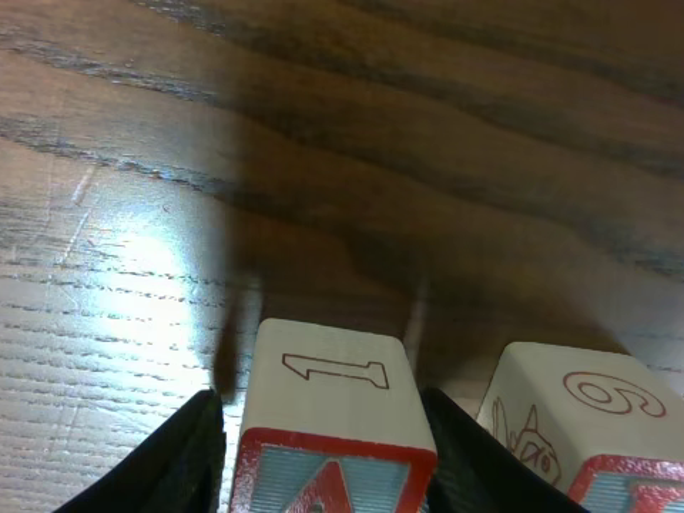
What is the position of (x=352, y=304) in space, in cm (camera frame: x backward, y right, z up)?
(-9.3, 0.2, -0.9)

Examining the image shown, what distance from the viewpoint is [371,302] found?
0.304 feet

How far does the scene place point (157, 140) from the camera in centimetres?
7.7

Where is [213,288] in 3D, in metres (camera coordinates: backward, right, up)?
(-0.089, -0.025, -0.006)

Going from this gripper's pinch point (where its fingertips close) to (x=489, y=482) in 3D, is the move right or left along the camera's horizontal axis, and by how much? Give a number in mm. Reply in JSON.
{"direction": "right", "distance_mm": 26}

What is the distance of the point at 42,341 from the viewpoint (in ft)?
0.298

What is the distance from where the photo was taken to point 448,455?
2.83 inches

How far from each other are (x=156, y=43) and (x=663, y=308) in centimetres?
10.8

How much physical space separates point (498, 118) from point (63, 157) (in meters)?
0.075

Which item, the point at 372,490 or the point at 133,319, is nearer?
the point at 372,490

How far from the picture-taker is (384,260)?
0.089 metres

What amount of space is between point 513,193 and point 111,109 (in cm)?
7.2

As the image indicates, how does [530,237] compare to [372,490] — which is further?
[530,237]

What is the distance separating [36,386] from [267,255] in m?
0.059

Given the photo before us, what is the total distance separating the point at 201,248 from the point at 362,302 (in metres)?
0.033

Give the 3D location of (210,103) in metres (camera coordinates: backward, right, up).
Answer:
(-0.075, -0.022, 0.025)

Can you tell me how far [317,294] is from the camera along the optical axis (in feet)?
0.299

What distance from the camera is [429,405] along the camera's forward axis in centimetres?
8.1

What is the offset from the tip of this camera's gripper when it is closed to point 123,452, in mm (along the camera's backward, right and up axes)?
(-9, -44, -11)

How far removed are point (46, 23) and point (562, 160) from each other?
8.9cm

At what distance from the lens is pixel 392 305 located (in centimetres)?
9.3

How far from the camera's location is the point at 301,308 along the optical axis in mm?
92

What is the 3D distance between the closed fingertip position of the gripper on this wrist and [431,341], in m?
0.030
